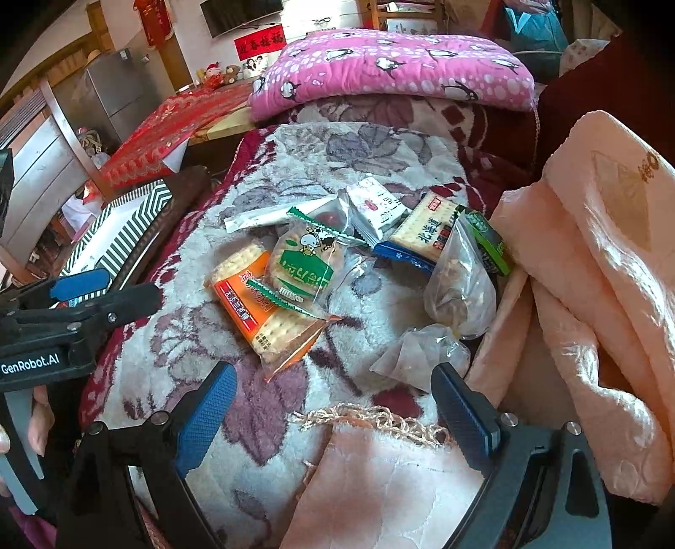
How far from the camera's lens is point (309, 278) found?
0.169 m

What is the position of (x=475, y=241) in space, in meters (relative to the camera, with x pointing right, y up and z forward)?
(0.096, 0.033, 0.154)

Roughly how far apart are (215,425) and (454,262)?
15.8 centimetres

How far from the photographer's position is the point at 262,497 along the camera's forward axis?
132mm

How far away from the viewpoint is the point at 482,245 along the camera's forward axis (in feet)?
0.533

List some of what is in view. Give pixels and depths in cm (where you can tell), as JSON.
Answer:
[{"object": "blue-edged cracker pack", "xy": [426, 235], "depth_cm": 20.9}, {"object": "green-and-clear biscuit packet", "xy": [304, 265]}, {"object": "pink cloth", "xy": [591, 270]}, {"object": "white sachet", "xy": [270, 217], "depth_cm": 21.1}, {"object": "orange cracker pack", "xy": [262, 308], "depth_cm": 18.8}]

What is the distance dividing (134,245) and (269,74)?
0.414m

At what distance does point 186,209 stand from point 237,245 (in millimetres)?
191

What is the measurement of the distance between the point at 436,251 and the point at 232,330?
0.180m

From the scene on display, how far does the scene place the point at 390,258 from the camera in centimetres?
20.6

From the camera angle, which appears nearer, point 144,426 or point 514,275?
point 144,426

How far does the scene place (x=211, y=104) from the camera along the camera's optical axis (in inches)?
32.79

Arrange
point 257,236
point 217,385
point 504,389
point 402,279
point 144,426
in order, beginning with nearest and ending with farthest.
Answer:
point 144,426
point 217,385
point 504,389
point 402,279
point 257,236

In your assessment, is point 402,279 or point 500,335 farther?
point 402,279

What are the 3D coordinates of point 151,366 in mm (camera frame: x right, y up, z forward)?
(-174, -72, 196)

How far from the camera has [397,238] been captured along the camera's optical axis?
203 millimetres

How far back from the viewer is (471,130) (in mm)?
305

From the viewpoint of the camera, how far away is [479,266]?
0.486 feet
